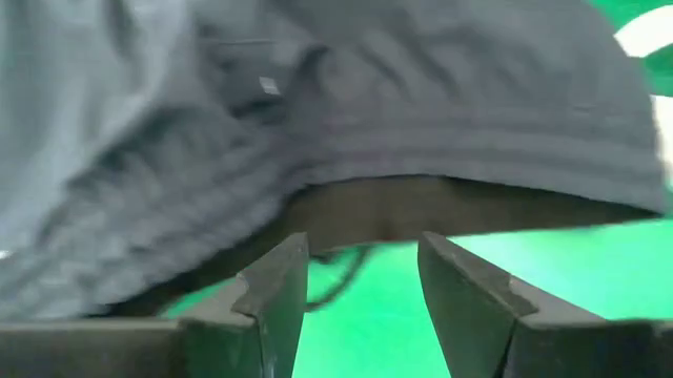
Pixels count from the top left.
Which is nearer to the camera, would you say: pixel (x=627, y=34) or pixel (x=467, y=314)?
Between pixel (x=627, y=34) and pixel (x=467, y=314), the one closer to the camera is pixel (x=467, y=314).
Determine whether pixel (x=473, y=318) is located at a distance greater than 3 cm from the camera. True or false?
true
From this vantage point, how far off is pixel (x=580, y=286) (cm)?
The depth at pixel (x=580, y=286) is 21.4 cm.
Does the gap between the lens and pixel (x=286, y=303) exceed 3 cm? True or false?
true
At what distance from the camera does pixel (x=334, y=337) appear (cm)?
Looking through the camera, pixel (x=334, y=337) is about 22.7 cm away.
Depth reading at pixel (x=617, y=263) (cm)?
Pixel (x=617, y=263) has a depth from the camera of 21.4 cm.
